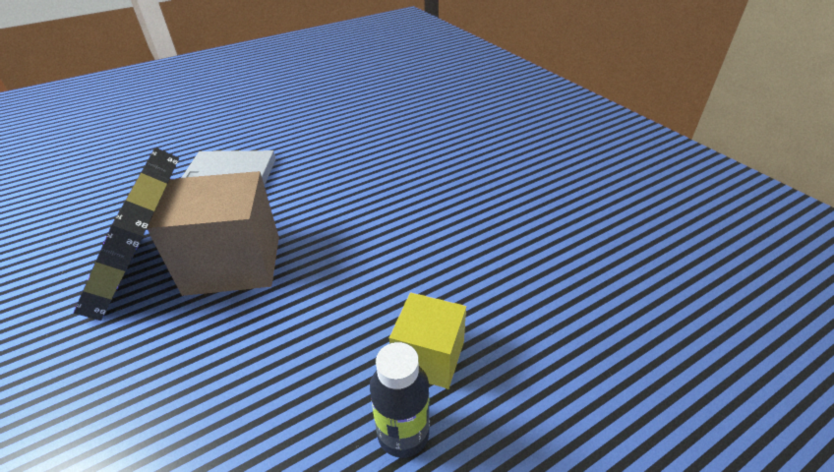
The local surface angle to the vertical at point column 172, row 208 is 90°.
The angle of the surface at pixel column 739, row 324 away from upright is 90°.
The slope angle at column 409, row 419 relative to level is 90°.
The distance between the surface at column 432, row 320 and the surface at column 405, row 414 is 0.101 meters.
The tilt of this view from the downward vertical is 48°.
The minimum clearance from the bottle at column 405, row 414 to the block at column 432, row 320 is 0.028 meters.
